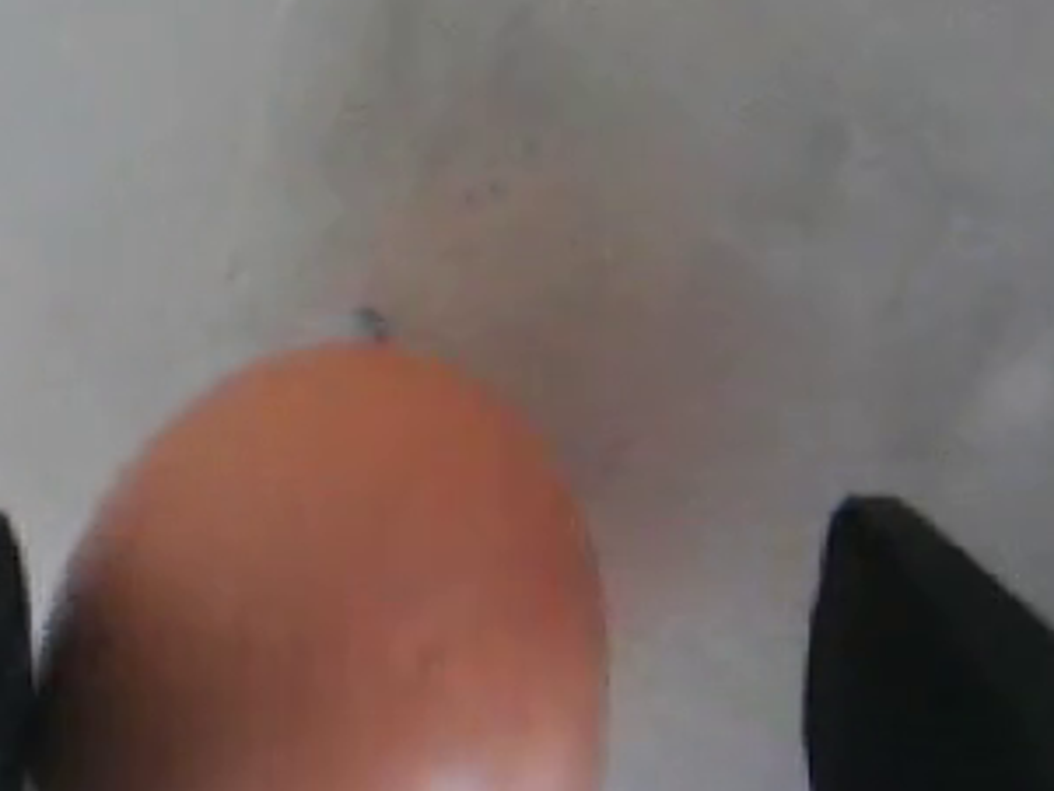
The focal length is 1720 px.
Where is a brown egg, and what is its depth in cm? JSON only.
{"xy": [316, 761], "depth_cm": 10.7}
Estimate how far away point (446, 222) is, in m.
0.15
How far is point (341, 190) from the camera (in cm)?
15.1
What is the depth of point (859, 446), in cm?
13.7
